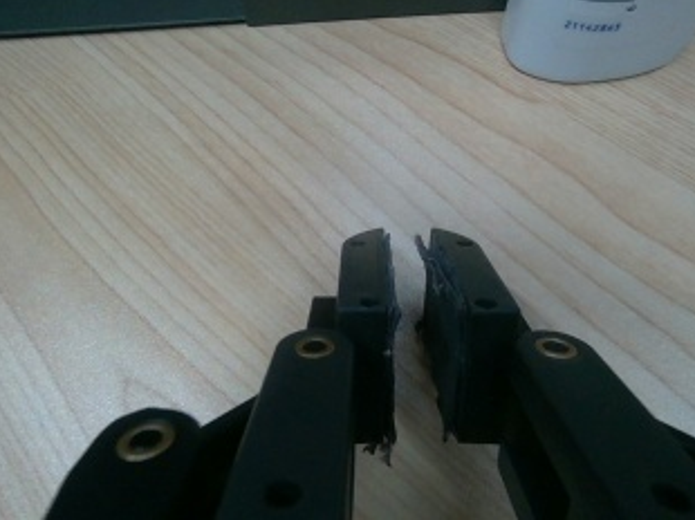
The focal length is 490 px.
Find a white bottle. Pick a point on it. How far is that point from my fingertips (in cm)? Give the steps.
Where the fingertips would meet: at (396, 278), depth ≈ 11.2 cm
White bottle: at (590, 32), depth ≈ 12.7 cm
Forward = object depth - fingertip depth = 12.7 - 11.2 = 1.5 cm
Right of the fingertips ≈ 5.2 cm
Down from the fingertips ≈ -6.4 cm
Distance = √(forward² + right² + down²) = √(1.5² + 5.2² + (-6.4)²) = 8.4 cm
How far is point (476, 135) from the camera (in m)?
0.136
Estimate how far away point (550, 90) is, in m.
0.142
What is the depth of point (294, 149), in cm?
13.7
